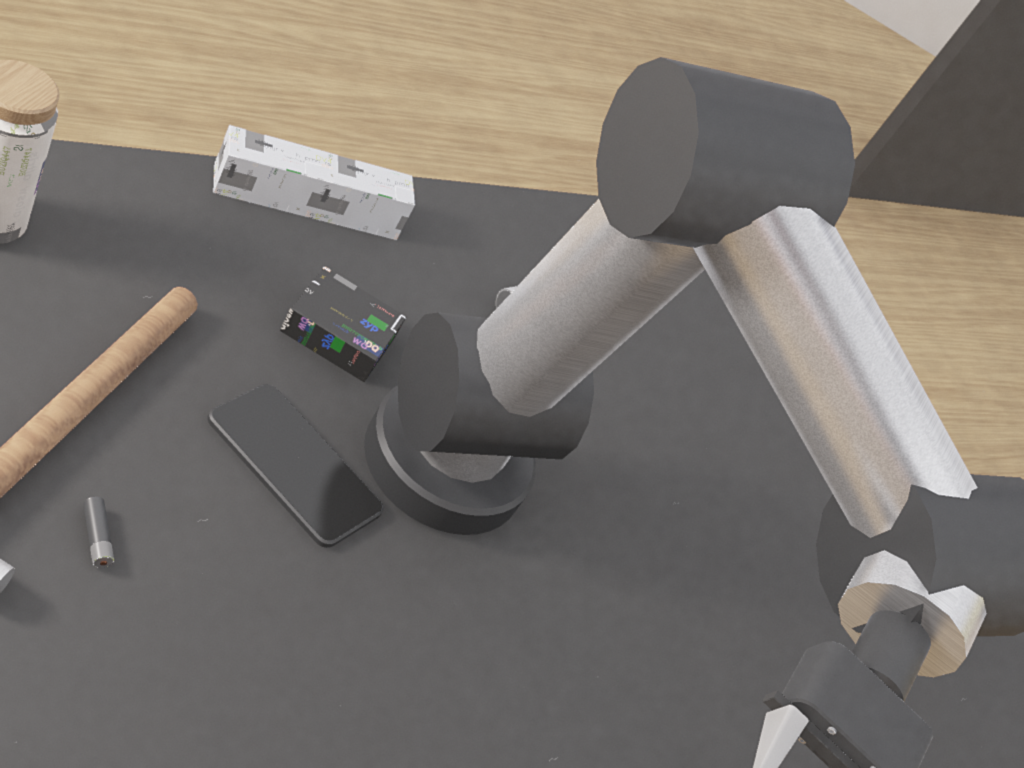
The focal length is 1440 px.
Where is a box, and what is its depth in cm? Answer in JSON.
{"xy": [343, 324], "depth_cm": 119.8}
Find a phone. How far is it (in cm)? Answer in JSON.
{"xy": [296, 464], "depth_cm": 110.9}
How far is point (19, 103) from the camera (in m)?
1.038
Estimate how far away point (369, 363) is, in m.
1.193
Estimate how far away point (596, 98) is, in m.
2.925
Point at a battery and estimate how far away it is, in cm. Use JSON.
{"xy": [98, 532], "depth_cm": 98.7}
